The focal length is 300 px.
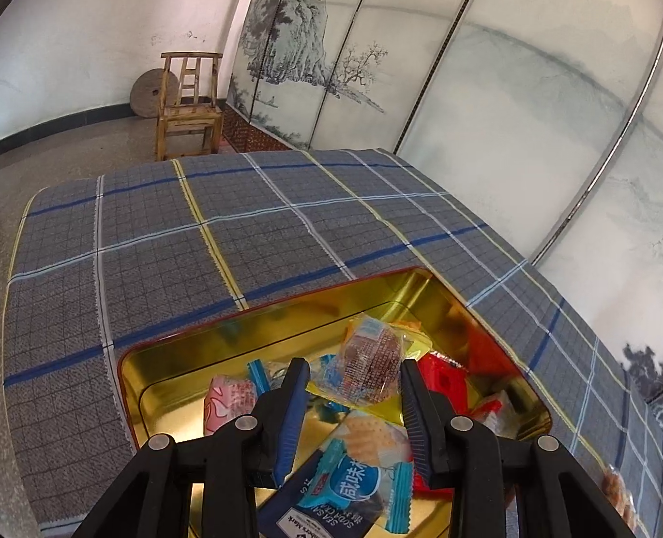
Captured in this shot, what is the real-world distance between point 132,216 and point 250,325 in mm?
202

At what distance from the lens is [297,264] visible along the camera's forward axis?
0.902ft

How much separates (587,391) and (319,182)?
0.481m

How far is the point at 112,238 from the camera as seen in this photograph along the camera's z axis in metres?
0.226

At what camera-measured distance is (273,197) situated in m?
0.349

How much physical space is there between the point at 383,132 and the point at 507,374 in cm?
83.4

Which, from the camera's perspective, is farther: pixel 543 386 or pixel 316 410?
pixel 543 386

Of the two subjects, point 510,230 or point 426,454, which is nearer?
point 426,454

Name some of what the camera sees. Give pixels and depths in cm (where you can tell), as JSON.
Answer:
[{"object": "blue cracker packet", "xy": [356, 482], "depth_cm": 11.3}, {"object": "navy soda cracker pack", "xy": [313, 537], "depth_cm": 10.3}, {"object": "wooden chair", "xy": [189, 102], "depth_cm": 161.3}, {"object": "orange snack", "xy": [618, 489]}, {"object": "tablecloth", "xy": [255, 233], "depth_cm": 28.9}, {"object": "pink sweet", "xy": [228, 397], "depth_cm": 13.5}]

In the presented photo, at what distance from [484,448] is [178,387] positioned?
0.558ft

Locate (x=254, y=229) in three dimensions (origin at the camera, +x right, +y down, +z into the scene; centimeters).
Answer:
(-7.8, -4.1, 29.3)

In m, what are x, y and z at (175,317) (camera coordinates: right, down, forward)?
(-0.114, 0.033, 0.195)

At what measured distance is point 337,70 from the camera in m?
0.979

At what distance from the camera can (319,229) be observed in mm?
328

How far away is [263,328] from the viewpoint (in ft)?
0.591

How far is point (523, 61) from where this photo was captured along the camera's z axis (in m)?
0.458

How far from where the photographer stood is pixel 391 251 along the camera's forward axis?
338mm

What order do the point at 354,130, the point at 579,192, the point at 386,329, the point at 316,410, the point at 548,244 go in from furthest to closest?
the point at 354,130 → the point at 548,244 → the point at 579,192 → the point at 316,410 → the point at 386,329
